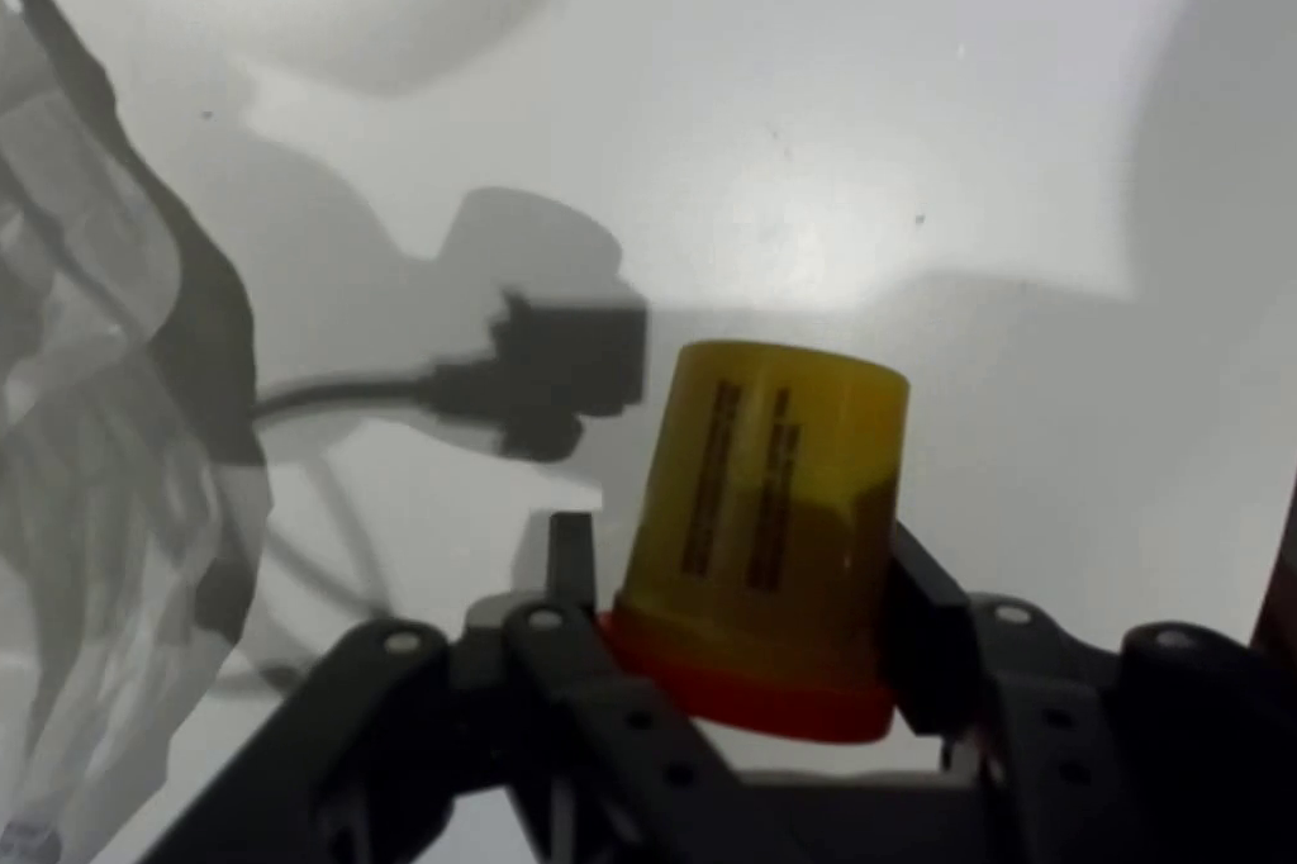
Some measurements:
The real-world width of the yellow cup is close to 4 centimetres.
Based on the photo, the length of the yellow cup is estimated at 6 centimetres.
